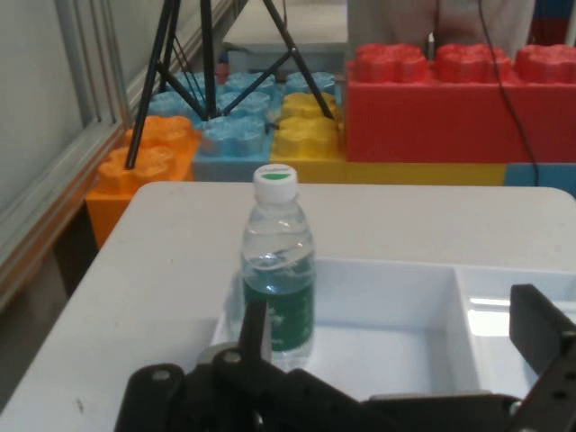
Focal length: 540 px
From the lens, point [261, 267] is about 41 cm away.
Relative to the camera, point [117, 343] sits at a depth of 52 cm.
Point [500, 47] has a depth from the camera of 110 cm.
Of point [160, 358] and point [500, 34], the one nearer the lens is point [160, 358].
